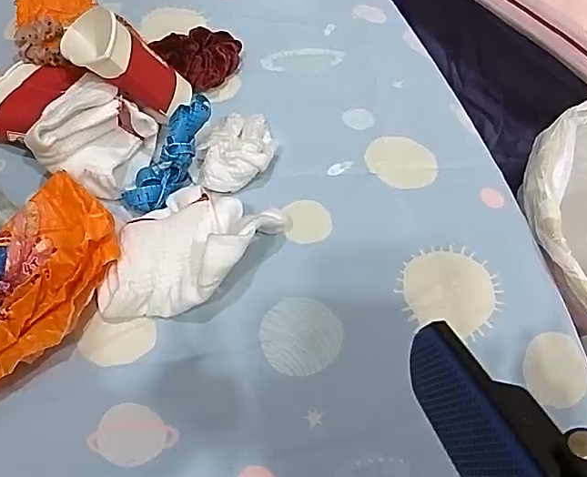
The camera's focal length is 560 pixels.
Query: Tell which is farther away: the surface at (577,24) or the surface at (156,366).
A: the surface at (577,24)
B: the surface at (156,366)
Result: A
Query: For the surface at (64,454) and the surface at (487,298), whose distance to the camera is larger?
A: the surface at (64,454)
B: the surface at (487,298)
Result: B
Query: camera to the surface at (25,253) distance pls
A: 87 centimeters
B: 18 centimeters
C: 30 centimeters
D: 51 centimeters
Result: C
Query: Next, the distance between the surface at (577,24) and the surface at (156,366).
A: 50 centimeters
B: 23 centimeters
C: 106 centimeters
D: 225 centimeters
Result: A
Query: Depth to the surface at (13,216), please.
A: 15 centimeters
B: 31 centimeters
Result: B
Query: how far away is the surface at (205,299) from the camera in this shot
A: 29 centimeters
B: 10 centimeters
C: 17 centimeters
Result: A
